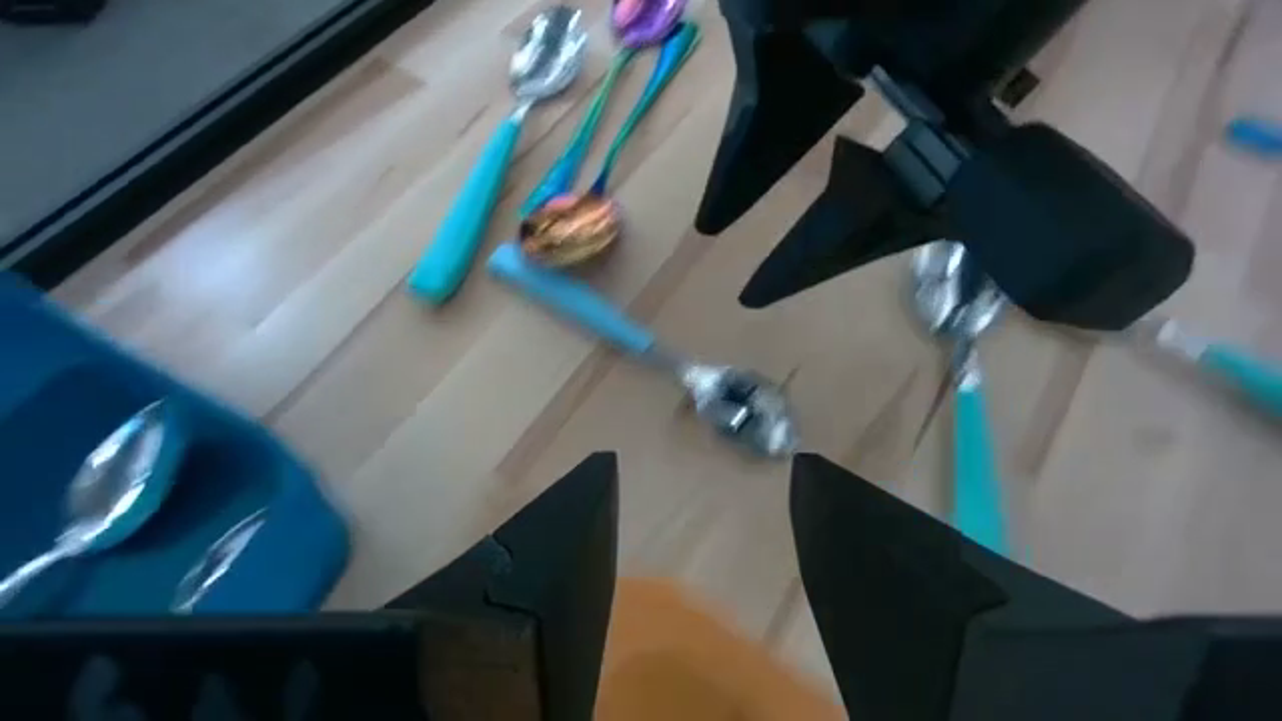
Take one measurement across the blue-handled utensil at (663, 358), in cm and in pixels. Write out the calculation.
Real span ~ 15.7 cm
Opposite edges: (491, 255), (795, 437)
Apparent span = sqrt((795 - 491)**2 + (437 - 255)**2) = 354 px
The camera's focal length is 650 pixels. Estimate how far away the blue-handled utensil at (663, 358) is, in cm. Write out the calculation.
Distance = focal length * real span / apparent span = 650 * 15.7 / 354 = 28.8 cm
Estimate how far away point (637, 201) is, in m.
0.318
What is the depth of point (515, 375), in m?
0.274
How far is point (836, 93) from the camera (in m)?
0.224
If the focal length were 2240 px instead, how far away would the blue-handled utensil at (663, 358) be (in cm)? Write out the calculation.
Distance = focal length * real span / apparent span = 2240 * 15.7 / 354 = 99.3 cm
